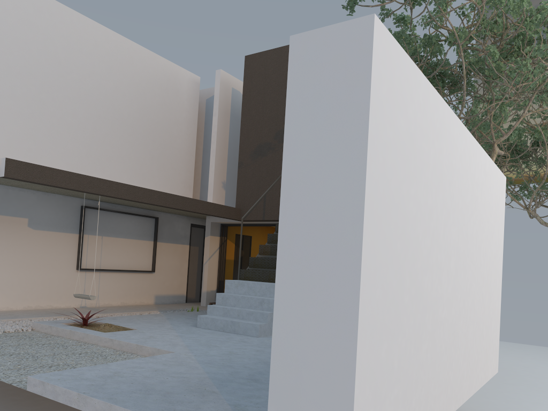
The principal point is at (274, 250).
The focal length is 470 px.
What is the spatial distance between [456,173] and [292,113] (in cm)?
180

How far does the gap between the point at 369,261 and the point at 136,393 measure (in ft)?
7.00

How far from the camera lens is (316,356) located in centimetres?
235

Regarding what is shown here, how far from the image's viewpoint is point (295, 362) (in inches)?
95.0

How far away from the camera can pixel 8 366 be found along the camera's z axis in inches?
178

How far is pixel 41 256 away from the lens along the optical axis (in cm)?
880

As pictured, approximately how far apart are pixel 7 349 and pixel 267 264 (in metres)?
4.02

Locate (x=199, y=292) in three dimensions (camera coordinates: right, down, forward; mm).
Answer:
(-1954, 1129, 12453)

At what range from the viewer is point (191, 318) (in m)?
8.33

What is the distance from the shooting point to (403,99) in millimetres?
2662

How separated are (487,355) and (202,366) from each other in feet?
9.96

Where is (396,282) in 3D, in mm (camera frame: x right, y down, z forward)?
(686, 180, 2651)

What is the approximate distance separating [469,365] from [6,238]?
7.68m

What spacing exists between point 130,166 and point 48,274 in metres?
2.96

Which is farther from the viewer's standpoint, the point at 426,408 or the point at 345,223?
the point at 426,408

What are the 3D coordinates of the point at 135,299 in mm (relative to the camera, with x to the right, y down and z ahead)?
(-3126, 1121, 10635)

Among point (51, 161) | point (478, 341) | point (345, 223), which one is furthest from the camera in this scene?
point (51, 161)

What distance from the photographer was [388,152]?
8.19 feet

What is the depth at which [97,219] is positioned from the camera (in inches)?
383

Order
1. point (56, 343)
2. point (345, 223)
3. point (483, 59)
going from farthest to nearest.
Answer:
point (483, 59) > point (56, 343) > point (345, 223)

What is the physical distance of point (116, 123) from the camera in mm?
10094

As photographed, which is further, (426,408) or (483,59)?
(483,59)
